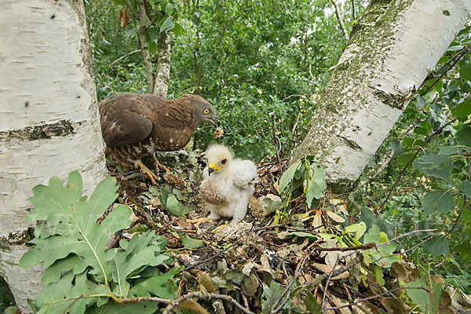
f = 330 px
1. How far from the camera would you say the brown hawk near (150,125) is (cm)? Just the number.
101.5
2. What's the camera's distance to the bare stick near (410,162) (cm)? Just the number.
80.8
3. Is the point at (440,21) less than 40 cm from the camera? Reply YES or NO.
NO
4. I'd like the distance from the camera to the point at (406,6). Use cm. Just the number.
70.1
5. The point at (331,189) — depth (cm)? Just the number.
74.4
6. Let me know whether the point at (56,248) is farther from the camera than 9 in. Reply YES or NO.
YES
